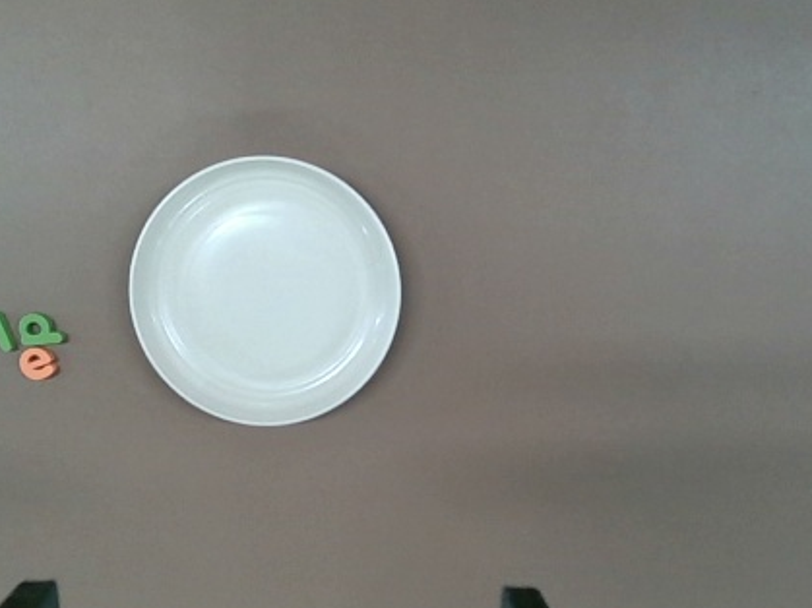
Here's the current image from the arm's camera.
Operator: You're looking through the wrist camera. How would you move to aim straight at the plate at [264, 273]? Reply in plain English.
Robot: Roughly 39 mm to the left and 55 mm up.
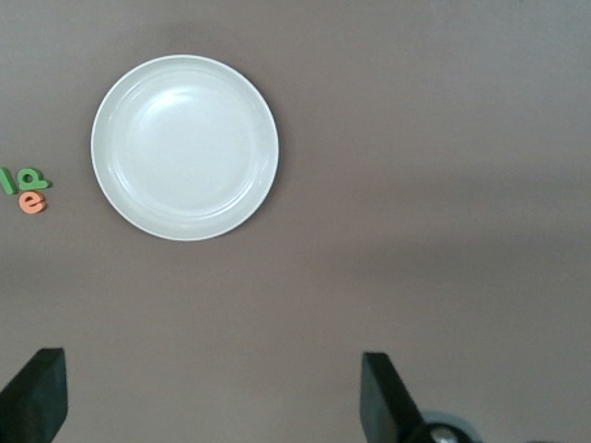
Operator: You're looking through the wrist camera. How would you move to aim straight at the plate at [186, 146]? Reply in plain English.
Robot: Roughly 57 mm to the left and 51 mm up.
